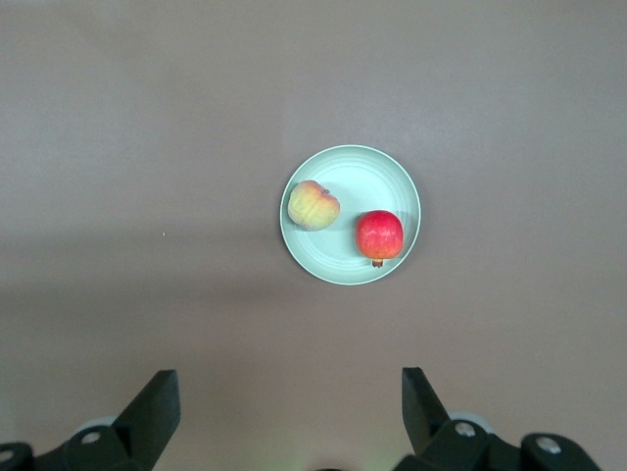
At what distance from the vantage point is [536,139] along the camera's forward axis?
0.595 metres

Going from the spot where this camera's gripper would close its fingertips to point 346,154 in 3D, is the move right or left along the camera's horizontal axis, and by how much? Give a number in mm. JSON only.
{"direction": "right", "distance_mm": 59}

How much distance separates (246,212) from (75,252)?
315mm

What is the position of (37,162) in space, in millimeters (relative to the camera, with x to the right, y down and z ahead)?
(-475, -127, 640)

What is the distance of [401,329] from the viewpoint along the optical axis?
2.150ft

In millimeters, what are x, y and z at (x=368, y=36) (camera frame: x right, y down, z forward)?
(82, -310, 584)

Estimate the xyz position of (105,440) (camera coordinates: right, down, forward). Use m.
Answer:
(-0.057, 0.055, 0.102)

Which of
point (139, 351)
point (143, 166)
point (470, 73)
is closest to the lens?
point (470, 73)

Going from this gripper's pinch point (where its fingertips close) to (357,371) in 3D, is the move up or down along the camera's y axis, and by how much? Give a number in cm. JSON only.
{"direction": "down", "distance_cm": 17.8}

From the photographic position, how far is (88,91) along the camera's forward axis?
61.8cm

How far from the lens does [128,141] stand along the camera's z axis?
0.628 metres

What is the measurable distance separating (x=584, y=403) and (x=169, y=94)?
0.882 m

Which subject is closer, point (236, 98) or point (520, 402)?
point (236, 98)

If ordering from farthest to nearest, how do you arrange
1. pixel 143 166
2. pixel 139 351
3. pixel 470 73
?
1. pixel 139 351
2. pixel 143 166
3. pixel 470 73

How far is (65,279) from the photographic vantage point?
26.46 inches

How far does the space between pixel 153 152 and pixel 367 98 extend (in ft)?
1.190

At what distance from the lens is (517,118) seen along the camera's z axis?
0.592 m

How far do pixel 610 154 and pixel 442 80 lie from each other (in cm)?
29.1

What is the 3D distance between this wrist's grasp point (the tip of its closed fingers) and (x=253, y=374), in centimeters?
56.1

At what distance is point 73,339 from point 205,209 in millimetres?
351

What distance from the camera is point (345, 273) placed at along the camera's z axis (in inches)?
24.83

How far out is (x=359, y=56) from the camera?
58.9 cm

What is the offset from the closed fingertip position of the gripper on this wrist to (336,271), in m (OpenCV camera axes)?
(0.045, -0.003, 0.468)

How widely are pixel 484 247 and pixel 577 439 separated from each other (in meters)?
0.392

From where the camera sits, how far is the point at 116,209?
647 mm

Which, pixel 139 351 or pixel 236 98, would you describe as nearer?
pixel 236 98
